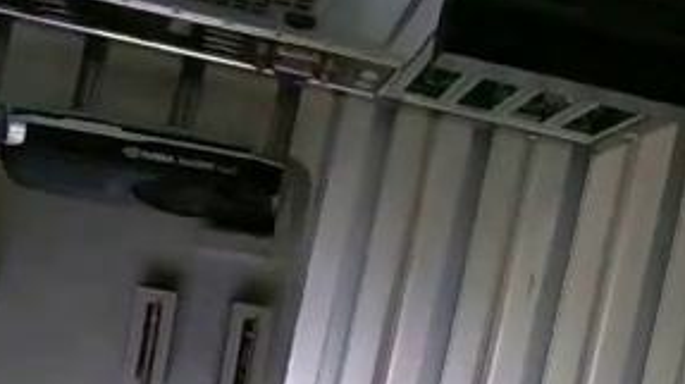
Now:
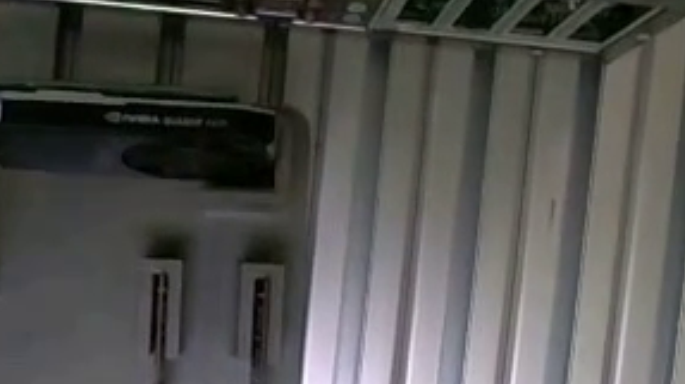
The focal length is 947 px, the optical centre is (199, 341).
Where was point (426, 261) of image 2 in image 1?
[407, 318]
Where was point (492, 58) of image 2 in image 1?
[490, 137]
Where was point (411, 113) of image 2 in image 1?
[408, 179]
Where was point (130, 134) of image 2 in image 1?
[143, 170]
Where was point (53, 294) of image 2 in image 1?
[48, 311]
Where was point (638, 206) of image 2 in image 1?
[610, 292]
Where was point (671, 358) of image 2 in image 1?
out of view
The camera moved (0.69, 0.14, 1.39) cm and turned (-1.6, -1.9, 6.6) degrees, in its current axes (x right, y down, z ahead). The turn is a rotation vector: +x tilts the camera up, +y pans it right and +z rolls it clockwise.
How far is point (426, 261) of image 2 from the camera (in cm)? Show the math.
Match in image 1: (407, 318)
Lens distortion: small
With the camera's turn undone = (407, 318) rotated by (1.6, 1.9, -6.6) degrees = (435, 265)
Shift in x = 435 − 426 = 9 px, too small to triangulate
Estimated depth ≈ 35.8 cm
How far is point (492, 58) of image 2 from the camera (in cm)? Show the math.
Match in image 1: (490, 137)
Lens distortion: small
With the camera's turn undone = (490, 137) rotated by (1.6, 1.9, -6.6) degrees = (499, 72)
Shift in y = 72 − 58 = 14 px
Pixels from centre = 72 − 341 = -269 px
Depth = (focal length × move down − pixels from centre × move ahead) ÷ shift = (947 × 0.14 − (-269) × 1.39) ÷ 14 = (132.58 − (-373.91)) ÷ 14 = 506.49 ÷ 14 = 36.2 cm
